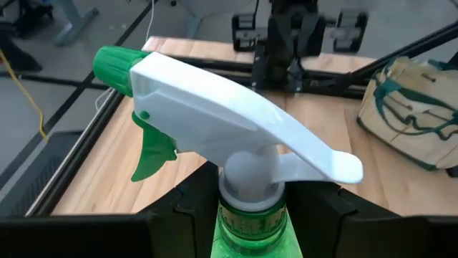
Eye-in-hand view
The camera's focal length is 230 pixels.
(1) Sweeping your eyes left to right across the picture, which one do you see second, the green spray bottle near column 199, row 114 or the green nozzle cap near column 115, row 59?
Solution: the green spray bottle
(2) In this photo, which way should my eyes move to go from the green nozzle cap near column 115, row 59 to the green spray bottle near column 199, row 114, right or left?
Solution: right
